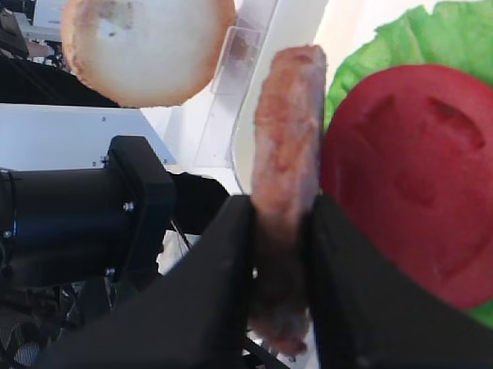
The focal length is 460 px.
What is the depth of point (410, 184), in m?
0.152
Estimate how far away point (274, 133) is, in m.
0.109
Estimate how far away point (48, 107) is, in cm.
88.8
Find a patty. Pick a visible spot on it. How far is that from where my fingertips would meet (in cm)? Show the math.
Where the fingertips would meet: pixel (279, 224), depth ≈ 12.2 cm
Patty: pixel (283, 174), depth ≈ 10.6 cm
Ahead = object depth - fingertip depth = 10.6 - 12.2 = -1.6 cm
Right of the fingertips ≈ 0.1 cm
Down from the fingertips ≈ -1.5 cm
Total distance = √(ahead² + right² + down²) = √((-1.6)² + 0.1² + (-1.5)²) = 2.2 cm
